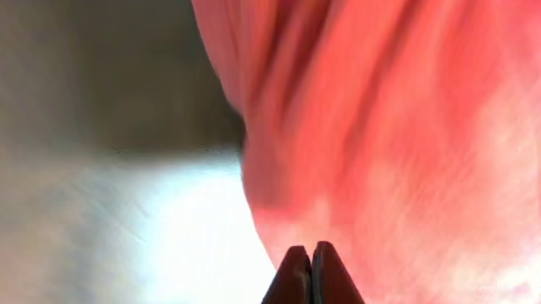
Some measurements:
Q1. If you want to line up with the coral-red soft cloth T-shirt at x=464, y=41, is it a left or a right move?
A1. right

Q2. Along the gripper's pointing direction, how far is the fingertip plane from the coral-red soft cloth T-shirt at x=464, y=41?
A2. 6.6 centimetres

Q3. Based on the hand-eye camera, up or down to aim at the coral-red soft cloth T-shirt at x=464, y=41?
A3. up

